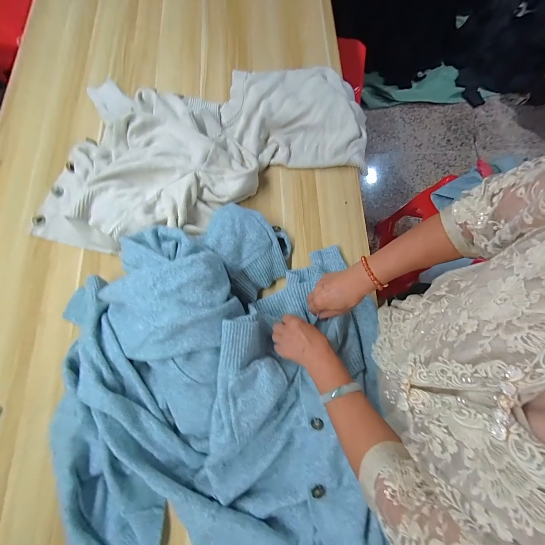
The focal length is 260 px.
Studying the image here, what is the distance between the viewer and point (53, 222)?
0.65 metres

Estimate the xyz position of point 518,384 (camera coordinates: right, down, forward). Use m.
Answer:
(0.182, 0.082, 0.192)

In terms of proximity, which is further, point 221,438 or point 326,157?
point 326,157

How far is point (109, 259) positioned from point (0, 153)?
0.42m

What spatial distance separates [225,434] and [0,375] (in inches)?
21.60

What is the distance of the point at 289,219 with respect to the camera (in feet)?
2.11

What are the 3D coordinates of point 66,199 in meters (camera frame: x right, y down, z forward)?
(-0.528, -0.186, 0.666)

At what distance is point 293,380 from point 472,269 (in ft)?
1.14

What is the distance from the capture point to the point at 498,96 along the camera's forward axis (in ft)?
5.05

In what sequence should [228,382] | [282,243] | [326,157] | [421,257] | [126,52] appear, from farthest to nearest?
[126,52] → [326,157] → [282,243] → [228,382] → [421,257]

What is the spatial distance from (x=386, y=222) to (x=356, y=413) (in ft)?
3.61

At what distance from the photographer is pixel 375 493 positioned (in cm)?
28.2

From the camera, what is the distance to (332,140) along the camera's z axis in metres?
0.70

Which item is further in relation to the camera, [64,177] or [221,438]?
[64,177]

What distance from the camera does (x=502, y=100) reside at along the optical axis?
5.040 feet

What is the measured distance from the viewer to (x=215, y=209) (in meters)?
0.63

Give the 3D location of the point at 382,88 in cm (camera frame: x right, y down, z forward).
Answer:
(65.9, -109.8, 155.5)

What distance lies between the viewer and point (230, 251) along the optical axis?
21.20 inches

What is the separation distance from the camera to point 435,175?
57.62 inches

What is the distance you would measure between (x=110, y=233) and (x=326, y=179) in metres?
0.53

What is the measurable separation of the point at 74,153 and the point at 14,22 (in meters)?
1.18

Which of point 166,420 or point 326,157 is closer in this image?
point 166,420

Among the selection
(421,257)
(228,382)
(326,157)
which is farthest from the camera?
(326,157)
